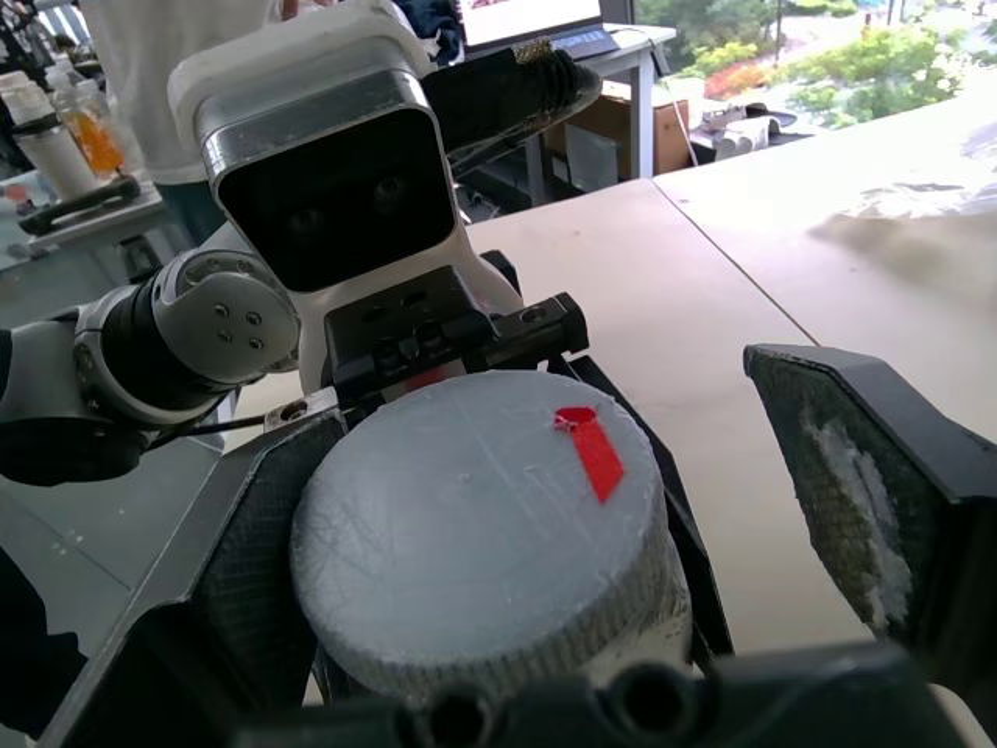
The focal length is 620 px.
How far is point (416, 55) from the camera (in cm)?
11.3
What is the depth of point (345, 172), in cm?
10.4
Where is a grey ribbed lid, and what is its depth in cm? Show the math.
Position in the image: (485, 546)
Endpoints: (291, 567), (666, 506)
Size in pixels = √((666 − 291)² + (567 − 506)²) = 380 px
Physical size ≈ 4.6 cm
Depth = focal length × physical size ÷ size in pixels = 620 × 4.6 ÷ 380 = 7.5 cm
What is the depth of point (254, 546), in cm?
7.1
